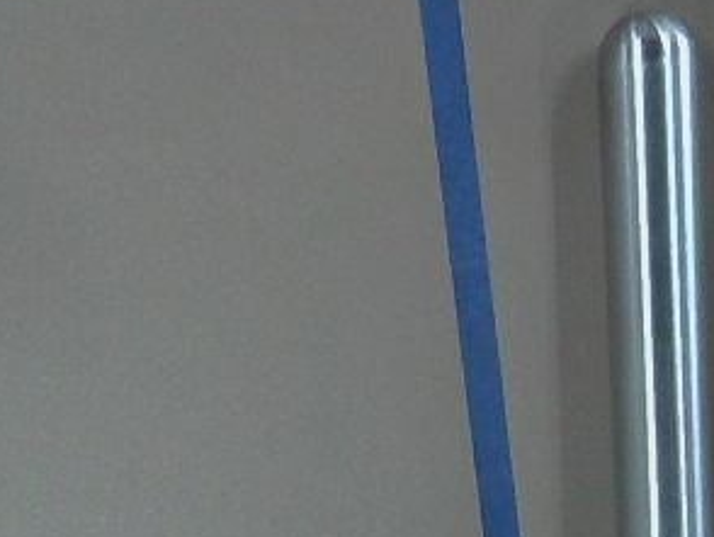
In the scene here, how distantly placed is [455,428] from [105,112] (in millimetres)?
122

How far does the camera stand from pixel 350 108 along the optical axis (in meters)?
0.291

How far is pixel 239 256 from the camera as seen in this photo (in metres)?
0.299

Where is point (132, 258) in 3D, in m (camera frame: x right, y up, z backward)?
(-0.058, 0.002, -0.301)

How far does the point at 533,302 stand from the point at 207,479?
100 mm

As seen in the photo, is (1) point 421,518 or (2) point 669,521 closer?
(2) point 669,521

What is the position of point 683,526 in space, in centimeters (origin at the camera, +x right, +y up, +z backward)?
(8.3, -6.6, -28.1)

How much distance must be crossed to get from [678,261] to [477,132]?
6.1 centimetres

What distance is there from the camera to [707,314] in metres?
0.290

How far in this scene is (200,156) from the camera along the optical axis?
296mm

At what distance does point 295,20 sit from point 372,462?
0.385ft

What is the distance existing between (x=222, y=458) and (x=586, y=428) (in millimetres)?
98

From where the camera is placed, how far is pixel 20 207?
302mm

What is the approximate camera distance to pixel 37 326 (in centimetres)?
30.6

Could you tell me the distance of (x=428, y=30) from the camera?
0.942ft

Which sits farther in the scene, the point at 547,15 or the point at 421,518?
the point at 421,518

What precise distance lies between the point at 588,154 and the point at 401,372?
2.97 inches

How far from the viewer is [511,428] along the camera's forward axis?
0.299m

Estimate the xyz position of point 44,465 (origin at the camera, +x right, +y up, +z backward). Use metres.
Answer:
(-0.083, -0.053, -0.311)

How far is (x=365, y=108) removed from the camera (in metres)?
0.291
